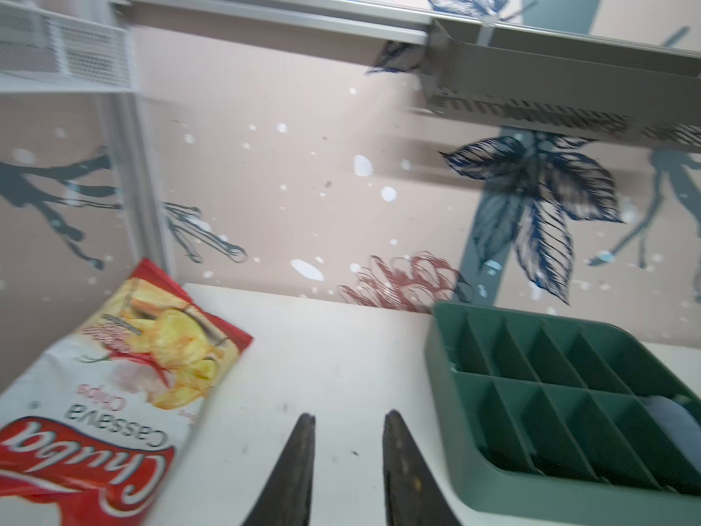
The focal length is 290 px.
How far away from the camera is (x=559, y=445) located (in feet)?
1.102

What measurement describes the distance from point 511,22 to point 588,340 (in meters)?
0.438

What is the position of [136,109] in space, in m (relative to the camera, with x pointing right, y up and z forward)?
(-0.310, 0.208, 0.421)

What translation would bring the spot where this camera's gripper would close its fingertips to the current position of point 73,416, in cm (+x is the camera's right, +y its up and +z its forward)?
(-24.2, -7.8, 16.5)

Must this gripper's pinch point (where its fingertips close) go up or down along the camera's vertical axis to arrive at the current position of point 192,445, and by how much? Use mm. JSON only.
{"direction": "down", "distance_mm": 136}

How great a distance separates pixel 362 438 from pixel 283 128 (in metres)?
0.417

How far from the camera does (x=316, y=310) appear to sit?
1.757ft

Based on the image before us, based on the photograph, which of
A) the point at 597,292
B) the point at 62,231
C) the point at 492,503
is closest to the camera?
the point at 492,503

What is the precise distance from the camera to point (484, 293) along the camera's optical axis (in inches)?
22.47

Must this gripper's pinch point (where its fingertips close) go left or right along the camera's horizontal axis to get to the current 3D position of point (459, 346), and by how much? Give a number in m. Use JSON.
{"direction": "right", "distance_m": 0.174}

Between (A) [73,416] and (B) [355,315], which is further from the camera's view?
(B) [355,315]

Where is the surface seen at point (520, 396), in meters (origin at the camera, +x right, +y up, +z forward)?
(0.208, -0.152, 0.367)

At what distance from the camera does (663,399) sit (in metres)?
0.357

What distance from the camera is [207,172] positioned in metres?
0.479

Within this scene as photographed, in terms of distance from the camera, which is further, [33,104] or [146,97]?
[146,97]

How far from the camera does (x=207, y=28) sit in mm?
391

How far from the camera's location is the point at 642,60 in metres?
0.357

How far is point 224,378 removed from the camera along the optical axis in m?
0.397

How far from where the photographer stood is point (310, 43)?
40.0 cm

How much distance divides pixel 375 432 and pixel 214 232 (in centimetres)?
40.0

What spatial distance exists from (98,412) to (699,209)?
85.9 cm

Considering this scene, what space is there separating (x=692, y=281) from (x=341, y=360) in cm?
65.3

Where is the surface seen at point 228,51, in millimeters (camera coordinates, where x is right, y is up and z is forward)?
(-169, 275, 403)

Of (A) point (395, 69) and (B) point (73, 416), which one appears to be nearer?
(B) point (73, 416)

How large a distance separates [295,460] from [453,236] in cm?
50.0

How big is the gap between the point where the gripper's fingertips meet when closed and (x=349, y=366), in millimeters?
359

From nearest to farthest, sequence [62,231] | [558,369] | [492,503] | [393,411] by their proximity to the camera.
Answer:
[393,411]
[492,503]
[62,231]
[558,369]
